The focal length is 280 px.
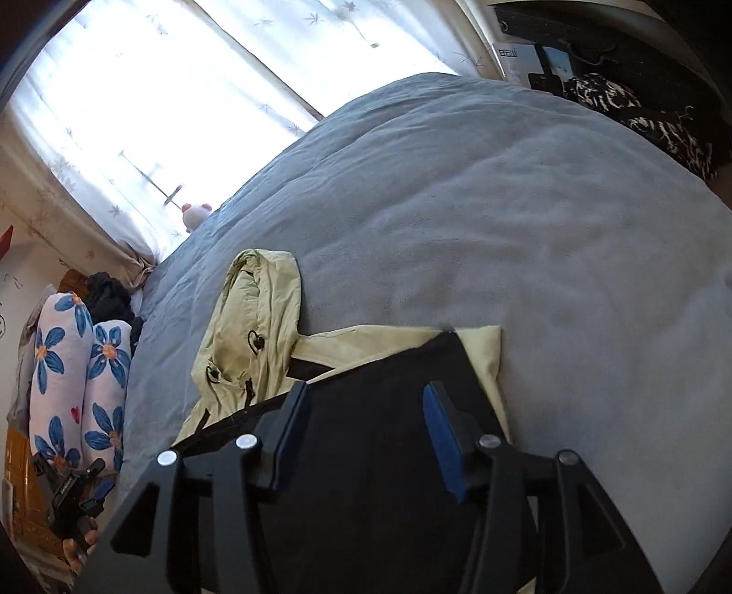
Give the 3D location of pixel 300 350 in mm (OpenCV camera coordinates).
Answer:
(-81, 44, 333)

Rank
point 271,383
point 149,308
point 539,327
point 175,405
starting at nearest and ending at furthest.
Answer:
point 539,327 < point 271,383 < point 175,405 < point 149,308

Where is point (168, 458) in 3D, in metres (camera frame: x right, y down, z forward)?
(-0.062, 0.044, 0.062)

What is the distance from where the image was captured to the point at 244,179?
103.8 cm

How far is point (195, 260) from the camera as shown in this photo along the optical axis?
0.796 metres

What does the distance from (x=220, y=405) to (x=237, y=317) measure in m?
0.138

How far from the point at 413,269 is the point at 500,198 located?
0.494ft

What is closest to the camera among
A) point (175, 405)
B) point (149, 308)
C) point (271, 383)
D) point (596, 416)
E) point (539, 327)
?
point (596, 416)

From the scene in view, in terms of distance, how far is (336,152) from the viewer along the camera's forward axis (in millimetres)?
614

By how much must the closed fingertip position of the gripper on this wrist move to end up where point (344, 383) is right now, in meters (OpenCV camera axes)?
(-0.023, 0.031, 0.141)

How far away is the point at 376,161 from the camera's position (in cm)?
48.8

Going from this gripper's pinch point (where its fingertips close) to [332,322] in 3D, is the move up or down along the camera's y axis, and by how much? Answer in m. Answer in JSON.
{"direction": "up", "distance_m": 0.027}

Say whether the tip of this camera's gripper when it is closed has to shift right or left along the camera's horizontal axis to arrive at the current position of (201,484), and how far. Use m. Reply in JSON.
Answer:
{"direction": "left", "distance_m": 0.051}

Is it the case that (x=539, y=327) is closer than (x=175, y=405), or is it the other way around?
(x=539, y=327)

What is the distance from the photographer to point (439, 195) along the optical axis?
0.361 meters

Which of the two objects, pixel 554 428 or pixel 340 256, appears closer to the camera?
pixel 554 428

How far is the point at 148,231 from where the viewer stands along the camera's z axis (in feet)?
3.360

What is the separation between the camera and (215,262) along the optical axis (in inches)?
25.43

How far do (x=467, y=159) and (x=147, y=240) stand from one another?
142.6 cm

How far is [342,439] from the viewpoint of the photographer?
0.798 feet

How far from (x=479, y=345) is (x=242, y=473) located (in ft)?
0.682

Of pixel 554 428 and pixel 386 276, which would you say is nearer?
pixel 554 428

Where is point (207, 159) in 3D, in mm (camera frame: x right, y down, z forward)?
(-680, -665, 921)

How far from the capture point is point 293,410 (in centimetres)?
9.7

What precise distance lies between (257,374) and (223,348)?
93mm

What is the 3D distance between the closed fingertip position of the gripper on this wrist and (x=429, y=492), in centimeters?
12.8

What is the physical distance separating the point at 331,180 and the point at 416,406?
48.2 centimetres
